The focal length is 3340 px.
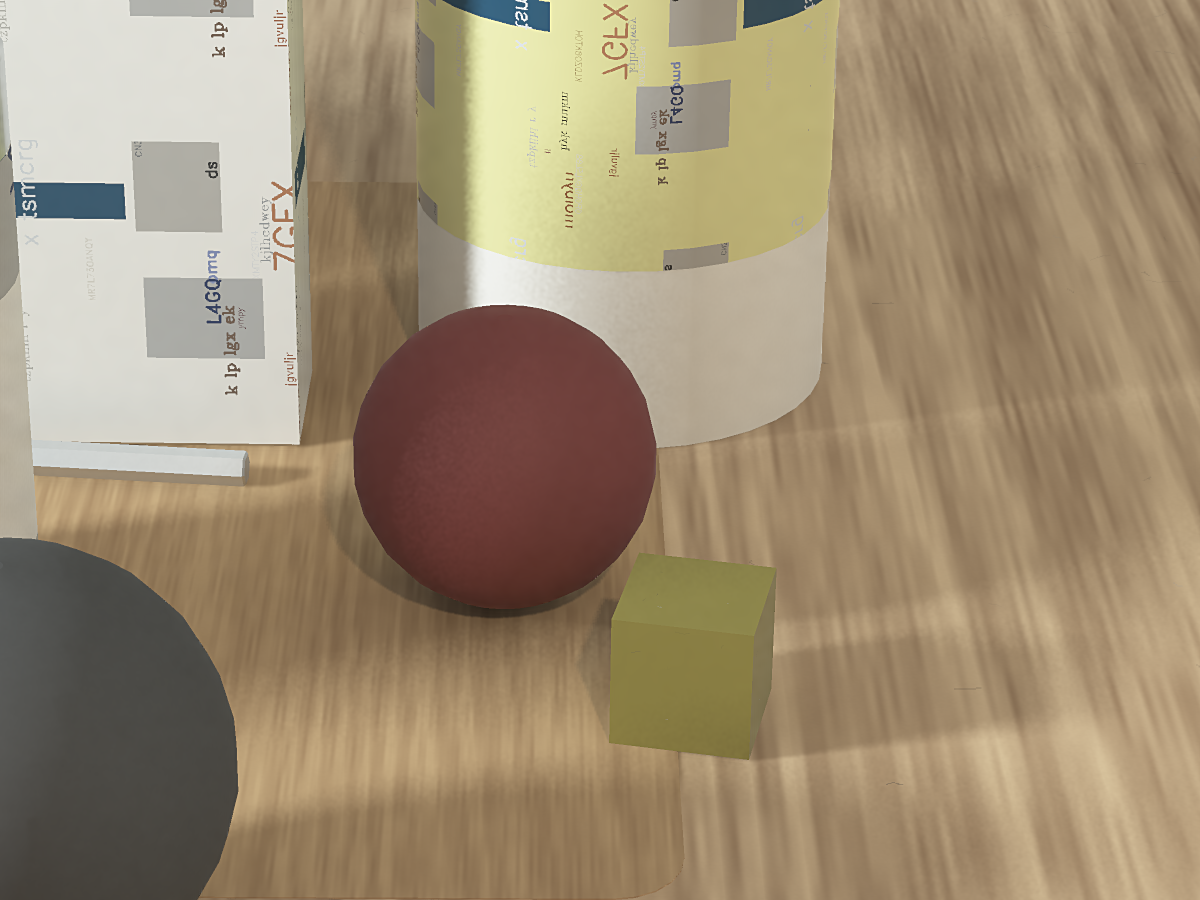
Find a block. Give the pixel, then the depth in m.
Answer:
[692, 655], 0.577 m

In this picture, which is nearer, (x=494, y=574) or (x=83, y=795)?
(x=83, y=795)

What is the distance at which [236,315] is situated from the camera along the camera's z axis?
677 mm

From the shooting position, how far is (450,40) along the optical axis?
0.671 metres

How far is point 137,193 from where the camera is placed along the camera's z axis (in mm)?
665

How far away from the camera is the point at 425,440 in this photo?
0.600m

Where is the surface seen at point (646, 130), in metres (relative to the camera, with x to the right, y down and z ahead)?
(0.009, -0.063, 0.660)

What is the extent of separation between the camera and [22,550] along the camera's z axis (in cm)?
50.2

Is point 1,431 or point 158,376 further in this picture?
point 158,376

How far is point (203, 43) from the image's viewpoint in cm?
65.0

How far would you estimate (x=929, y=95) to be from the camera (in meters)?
0.881

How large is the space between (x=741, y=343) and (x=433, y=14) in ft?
0.303

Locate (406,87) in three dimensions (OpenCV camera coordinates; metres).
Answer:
(-0.051, -0.095, 0.880)

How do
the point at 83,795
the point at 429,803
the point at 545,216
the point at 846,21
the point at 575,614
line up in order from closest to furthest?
the point at 83,795 < the point at 429,803 < the point at 575,614 < the point at 545,216 < the point at 846,21

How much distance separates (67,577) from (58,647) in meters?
0.015

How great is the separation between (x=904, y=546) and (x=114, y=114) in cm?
17.7

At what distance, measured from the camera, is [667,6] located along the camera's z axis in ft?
2.130

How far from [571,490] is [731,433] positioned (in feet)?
0.339
